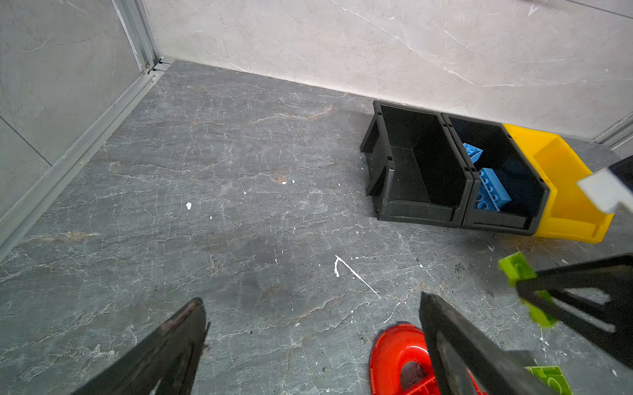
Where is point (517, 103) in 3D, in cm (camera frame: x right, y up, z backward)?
(51.0, 19.6, -55.9)

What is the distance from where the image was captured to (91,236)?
0.250m

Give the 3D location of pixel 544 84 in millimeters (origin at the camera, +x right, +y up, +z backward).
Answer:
(540, 226, -522)

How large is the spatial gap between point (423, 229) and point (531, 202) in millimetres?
162

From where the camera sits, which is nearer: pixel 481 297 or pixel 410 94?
pixel 481 297

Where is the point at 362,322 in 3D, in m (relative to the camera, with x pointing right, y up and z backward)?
(0.051, -0.141, -0.248)

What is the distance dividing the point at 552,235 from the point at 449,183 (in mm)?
171

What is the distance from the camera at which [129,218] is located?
269 millimetres

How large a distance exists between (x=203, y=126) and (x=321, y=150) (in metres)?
0.205

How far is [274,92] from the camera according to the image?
46.5 cm

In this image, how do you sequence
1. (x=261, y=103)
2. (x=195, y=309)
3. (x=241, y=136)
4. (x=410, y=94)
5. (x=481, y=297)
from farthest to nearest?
1. (x=410, y=94)
2. (x=261, y=103)
3. (x=241, y=136)
4. (x=481, y=297)
5. (x=195, y=309)

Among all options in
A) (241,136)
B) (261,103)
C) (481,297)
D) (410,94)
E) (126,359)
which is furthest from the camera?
(410,94)

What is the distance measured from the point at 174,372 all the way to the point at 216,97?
435 mm

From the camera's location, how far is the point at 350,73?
0.518 metres

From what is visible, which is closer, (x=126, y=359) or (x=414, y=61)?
(x=126, y=359)

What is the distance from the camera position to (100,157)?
0.310 meters

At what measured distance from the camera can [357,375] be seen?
220 millimetres

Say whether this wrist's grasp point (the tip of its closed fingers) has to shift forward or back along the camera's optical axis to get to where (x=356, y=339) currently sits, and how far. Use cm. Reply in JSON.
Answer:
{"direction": "forward", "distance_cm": 14.3}

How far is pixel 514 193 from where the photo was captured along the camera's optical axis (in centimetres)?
35.3

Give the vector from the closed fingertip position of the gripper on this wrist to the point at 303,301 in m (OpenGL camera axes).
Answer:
(-0.013, -0.069, -0.155)

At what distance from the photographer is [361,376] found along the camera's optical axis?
0.220 metres

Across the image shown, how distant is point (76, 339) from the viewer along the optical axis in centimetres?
20.0

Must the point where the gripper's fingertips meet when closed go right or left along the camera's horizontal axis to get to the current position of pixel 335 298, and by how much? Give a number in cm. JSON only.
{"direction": "right", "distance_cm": 2.2}

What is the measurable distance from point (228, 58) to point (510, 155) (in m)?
0.582

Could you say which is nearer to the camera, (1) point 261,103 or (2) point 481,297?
(2) point 481,297

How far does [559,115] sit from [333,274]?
0.743 meters

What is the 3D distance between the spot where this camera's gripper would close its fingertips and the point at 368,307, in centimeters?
19.1
